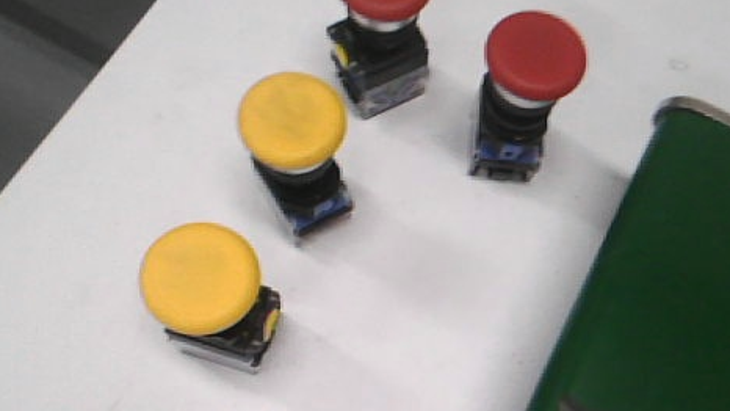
the dark red-capped button @ 534,52 depth (from camera) = 11.3 in
the yellow button @ 201,276_width = 1.5 in
the dark red-capped button @ 534,52 - width = 1.5 in
depth of the yellow button @ 201,276 = 9.8 in
